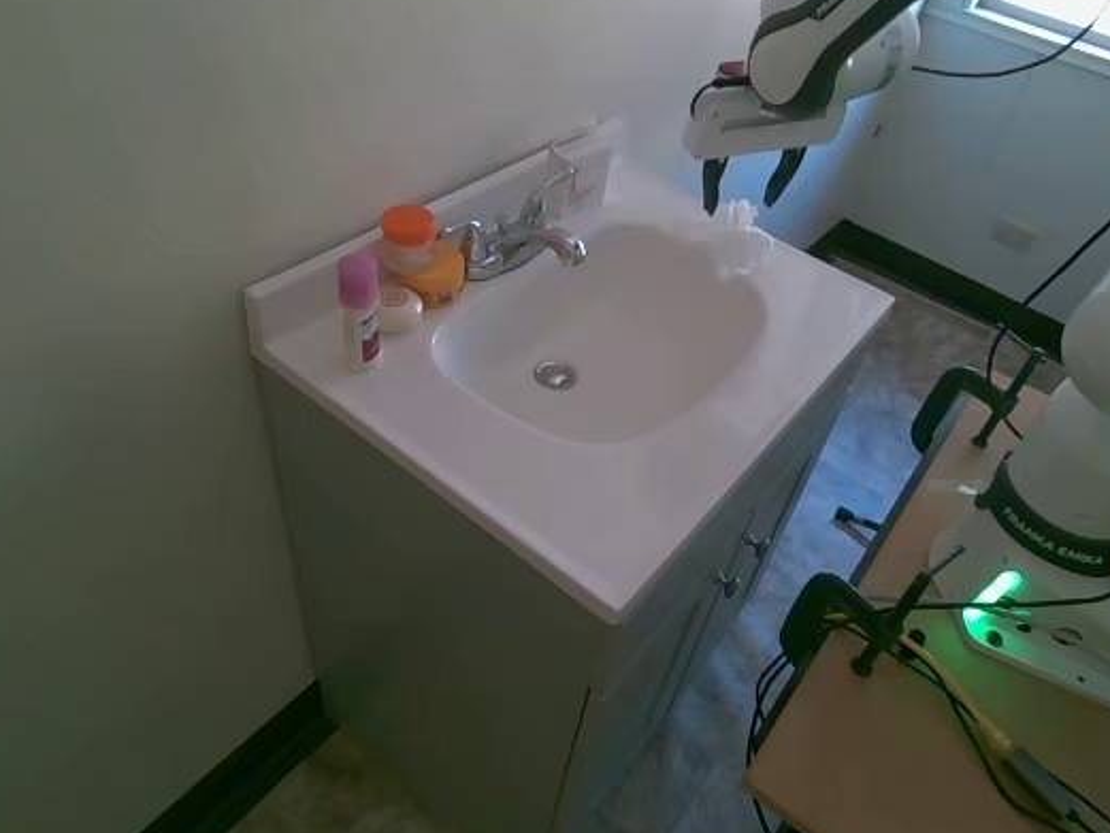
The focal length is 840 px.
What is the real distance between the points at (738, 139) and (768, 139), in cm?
4.2
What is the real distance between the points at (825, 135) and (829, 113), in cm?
3.1
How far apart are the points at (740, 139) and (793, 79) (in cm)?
20.7
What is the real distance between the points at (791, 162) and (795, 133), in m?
0.053
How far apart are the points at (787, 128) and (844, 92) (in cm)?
19.3
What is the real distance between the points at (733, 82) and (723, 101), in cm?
2.3
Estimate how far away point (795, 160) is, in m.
1.051
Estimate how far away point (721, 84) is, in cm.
92.9
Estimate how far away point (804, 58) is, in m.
0.761
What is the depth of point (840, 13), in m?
0.723
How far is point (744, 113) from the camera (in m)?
0.955
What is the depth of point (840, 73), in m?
0.775
